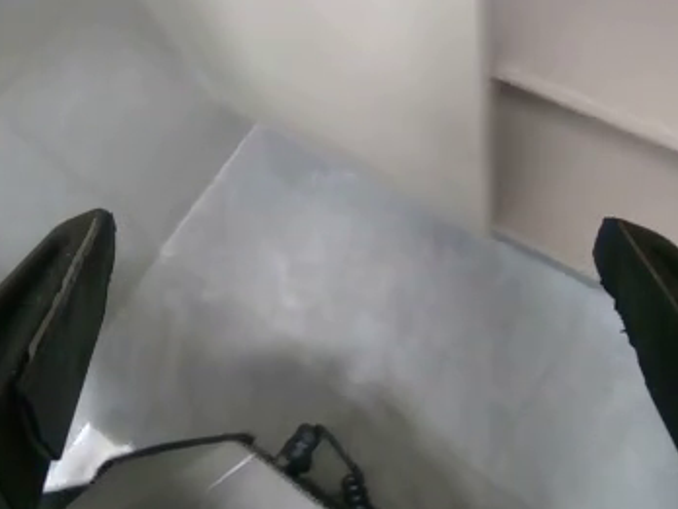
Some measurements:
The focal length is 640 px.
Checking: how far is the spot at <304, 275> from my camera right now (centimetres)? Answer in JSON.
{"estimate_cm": 102.7}
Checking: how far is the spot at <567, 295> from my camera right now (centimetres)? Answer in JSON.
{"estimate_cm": 89.6}
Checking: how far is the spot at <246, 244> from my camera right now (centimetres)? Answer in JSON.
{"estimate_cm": 106.8}
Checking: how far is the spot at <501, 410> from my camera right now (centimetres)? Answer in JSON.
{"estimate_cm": 89.0}
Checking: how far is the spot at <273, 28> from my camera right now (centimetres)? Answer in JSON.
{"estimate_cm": 58.4}
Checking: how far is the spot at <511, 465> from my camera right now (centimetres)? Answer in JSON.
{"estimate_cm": 86.6}
